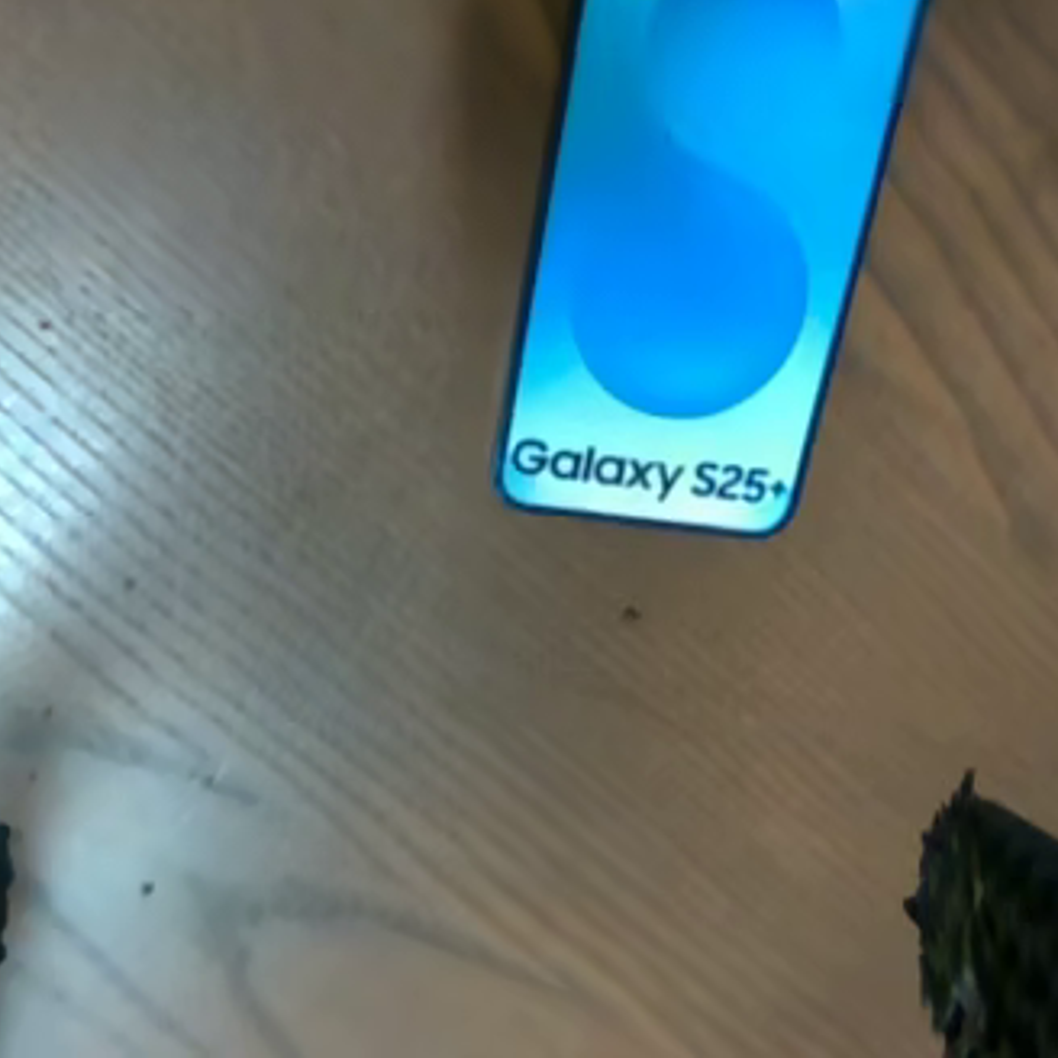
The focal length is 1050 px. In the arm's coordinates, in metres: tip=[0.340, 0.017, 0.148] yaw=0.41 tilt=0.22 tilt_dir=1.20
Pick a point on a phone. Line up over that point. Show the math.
Phone: pixel (746, 14)
Going straight down, the gripper lands at: (366, 420)
Offset right in the picture ≈ 0.080 m
Offset up in the picture ≈ 0.088 m
Picture right, in the arm's axes = (cos(yaw), sin(yaw)) = (cos(0.41), sin(0.41)) = (0.917, 0.399)
Picture up, in the arm's axes = (-sin(yaw), cos(yaw)) = (-0.399, 0.917)
Move = offset right × picture right + offset up × picture up = 0.080 × (0.917, 0.399) + 0.088 × (-0.399, 0.917) = (0.038, 0.113) m
New position = tip + move = (0.340, 0.017) + (0.038, 0.113) = (0.378, 0.130) m
Distance to move = √(0.038² + 0.113²) = 0.119 m
Already lined up (within 0.02 m)? 0.119 ≥ 0.02, so no
